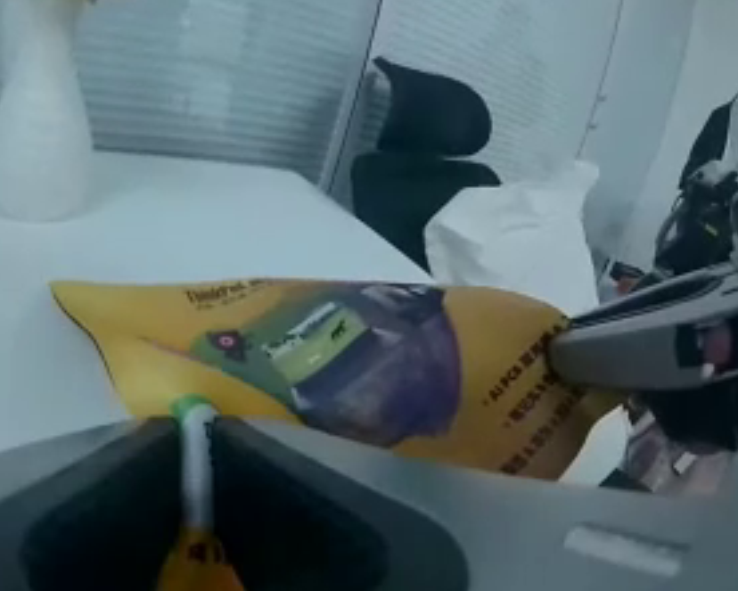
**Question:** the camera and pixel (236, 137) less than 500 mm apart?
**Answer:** no

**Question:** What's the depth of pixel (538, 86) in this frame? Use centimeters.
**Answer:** Around 111.7 cm.

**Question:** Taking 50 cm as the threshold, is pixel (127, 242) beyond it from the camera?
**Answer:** no

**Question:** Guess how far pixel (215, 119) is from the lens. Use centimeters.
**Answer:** Close to 59.4 cm.

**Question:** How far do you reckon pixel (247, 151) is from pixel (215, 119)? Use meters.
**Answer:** 0.090 m or so.

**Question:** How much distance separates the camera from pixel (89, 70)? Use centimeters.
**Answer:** About 41.7 cm from the camera.

